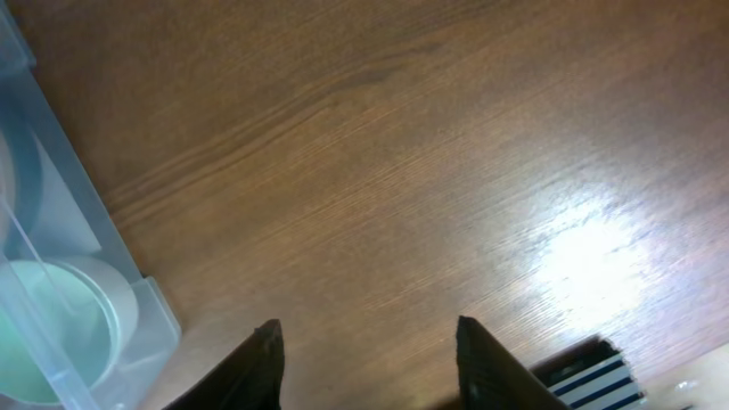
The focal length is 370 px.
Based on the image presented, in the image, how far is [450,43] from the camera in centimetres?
31.0

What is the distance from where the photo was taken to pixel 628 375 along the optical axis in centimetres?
34.1

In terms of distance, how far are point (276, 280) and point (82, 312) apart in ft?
0.537

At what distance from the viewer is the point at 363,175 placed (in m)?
0.327

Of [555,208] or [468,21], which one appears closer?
[468,21]

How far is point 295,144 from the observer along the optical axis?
0.323 meters

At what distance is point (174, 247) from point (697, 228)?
0.480m

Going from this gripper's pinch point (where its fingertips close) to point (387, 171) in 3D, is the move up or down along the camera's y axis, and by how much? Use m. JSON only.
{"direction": "up", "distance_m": 0.063}

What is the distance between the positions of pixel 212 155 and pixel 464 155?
8.70 inches

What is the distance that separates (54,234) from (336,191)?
259 mm

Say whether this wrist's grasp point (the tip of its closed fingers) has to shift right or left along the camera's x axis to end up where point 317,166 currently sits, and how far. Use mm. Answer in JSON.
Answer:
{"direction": "left", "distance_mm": 38}

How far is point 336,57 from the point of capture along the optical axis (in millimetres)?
311

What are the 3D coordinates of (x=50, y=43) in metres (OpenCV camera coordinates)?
(-0.262, -0.135, 0.309)

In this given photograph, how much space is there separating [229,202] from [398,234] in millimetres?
154

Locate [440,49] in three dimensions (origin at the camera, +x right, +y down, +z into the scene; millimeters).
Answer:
(67, -130, 311)

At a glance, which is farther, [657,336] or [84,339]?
[657,336]

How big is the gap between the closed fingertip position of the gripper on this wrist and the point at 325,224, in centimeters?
24.2

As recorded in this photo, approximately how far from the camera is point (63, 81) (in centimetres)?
31.3

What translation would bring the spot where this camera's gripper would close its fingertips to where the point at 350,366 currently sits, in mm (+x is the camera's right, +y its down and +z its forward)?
(-10, 122, 262)

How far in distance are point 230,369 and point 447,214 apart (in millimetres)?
285

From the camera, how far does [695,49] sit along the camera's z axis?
311 millimetres

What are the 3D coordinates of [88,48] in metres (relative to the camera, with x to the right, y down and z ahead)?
(-0.231, -0.131, 0.309)

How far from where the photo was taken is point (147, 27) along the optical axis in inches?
12.08

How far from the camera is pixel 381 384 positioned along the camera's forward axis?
1.180ft
